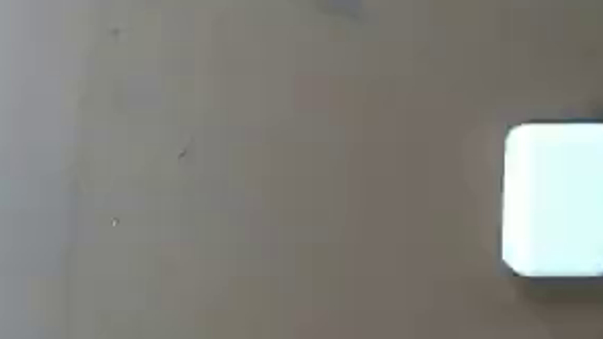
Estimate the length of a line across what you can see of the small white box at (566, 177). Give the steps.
Physical size ~ 10.9 cm
Edge pixels: (566, 122), (566, 277)
Size in pixels = 277 - 122 = 155 px
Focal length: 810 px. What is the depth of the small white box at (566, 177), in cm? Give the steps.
Depth = focal length * physical size / size in pixels = 810 * 10.9 / 155 = 57.0 cm
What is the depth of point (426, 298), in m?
0.609
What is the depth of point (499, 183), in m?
0.596
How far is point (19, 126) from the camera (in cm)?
59.9
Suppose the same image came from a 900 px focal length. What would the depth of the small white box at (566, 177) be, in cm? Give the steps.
Depth = focal length * physical size / size in pixels = 900 * 10.9 / 155 = 63.3 cm
